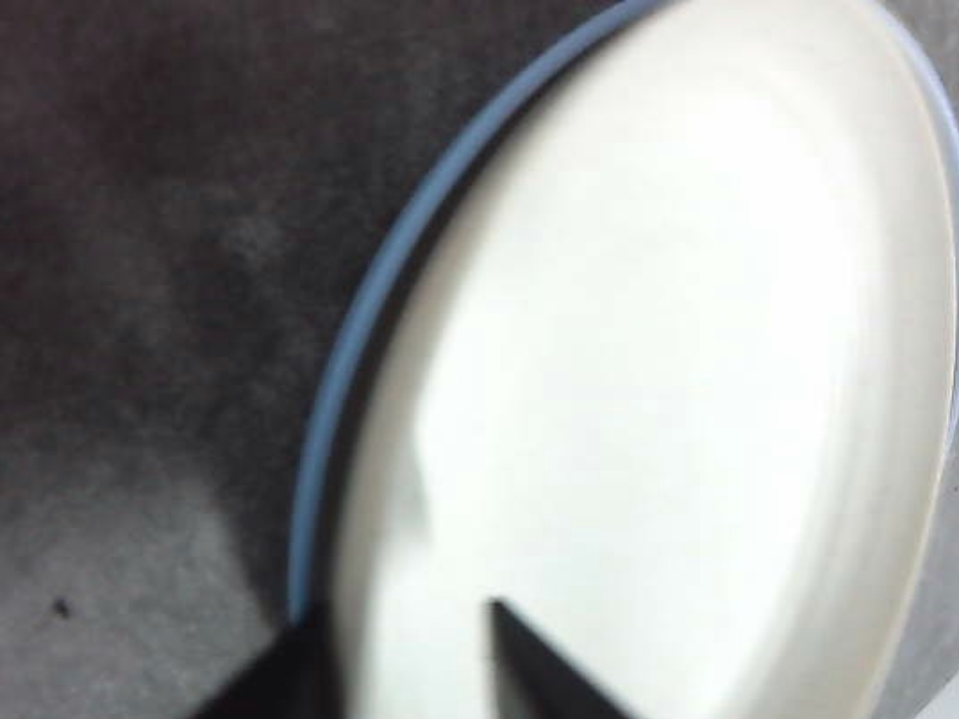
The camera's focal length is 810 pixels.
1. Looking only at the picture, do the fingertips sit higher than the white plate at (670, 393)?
no
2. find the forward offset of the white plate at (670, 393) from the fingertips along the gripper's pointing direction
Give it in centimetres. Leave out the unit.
6.7
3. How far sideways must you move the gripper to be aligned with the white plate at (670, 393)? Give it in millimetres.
56 to the right
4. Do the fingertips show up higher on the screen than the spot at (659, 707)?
yes
